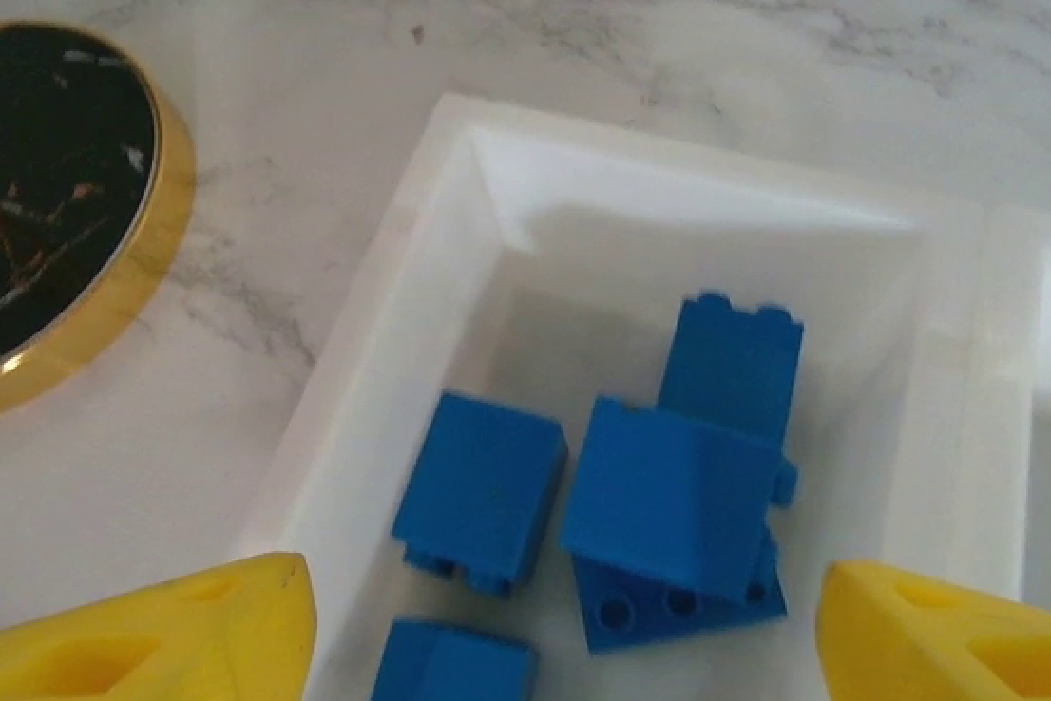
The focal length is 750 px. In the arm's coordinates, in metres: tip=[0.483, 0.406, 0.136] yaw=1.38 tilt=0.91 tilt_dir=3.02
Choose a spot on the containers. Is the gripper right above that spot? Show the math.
Containers: pixel (466, 133)
Where the gripper would land: (601, 642)
Offset right in the picture ≈ -0.026 m
Offset up in the picture ≈ 0.102 m
Picture right, in the arm's axes = (cos(yaw), sin(yaw)) = (cos(1.38), sin(1.38)) = (0.190, 0.982)
Picture up, in the arm's axes = (-sin(yaw), cos(yaw)) = (-0.982, 0.190)
Move = offset right × picture right + offset up × picture up = -0.026 × (0.190, 0.982) + 0.102 × (-0.982, 0.190) = (-0.105, -0.006) m
Goal = tip + move = (0.483, 0.406) + (-0.105, -0.006) = (0.378, 0.400) m
Length of the move = √((-0.105)² + (-0.006)²) = 0.105 m
Lined up (within 0.02 m)? 0.105 ≥ 0.02, so no
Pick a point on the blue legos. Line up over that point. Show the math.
Blue legos: pixel (669, 500)
Where the gripper would land: (601, 642)
Offset right in the picture ≈ 0.016 m
Offset up in the picture ≈ 0.024 m
Picture right, in the arm's axes = (cos(yaw), sin(yaw)) = (cos(1.38), sin(1.38)) = (0.190, 0.982)
Picture up, in the arm's axes = (-sin(yaw), cos(yaw)) = (-0.982, 0.190)
Move = offset right × picture right + offset up × picture up = 0.016 × (0.190, 0.982) + 0.024 × (-0.982, 0.190) = (-0.021, 0.020) m
Goal = tip + move = (0.483, 0.406) + (-0.021, 0.020) = (0.462, 0.426) m
Length of the move = √((-0.021)² + 0.020²) = 0.029 m
Lined up already (within 0.02 m)? 0.029 ≥ 0.02, so no
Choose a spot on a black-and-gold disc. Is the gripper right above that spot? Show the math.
Black-and-gold disc: pixel (31, 227)
Where the gripper would land: (601, 642)
Offset right in the picture ≈ -0.183 m
Offset up in the picture ≈ 0.123 m
Picture right, in the arm's axes = (cos(yaw), sin(yaw)) = (cos(1.38), sin(1.38)) = (0.190, 0.982)
Picture up, in the arm's axes = (-sin(yaw), cos(yaw)) = (-0.982, 0.190)
Move = offset right × picture right + offset up × picture up = -0.183 × (0.190, 0.982) + 0.123 × (-0.982, 0.190) = (-0.156, -0.156) m
Goal = tip + move = (0.483, 0.406) + (-0.156, -0.156) = (0.327, 0.250) m
Length of the move = √((-0.156)² + (-0.156)²) = 0.221 m
Lined up (within 0.02 m)? 0.221 ≥ 0.02, so no
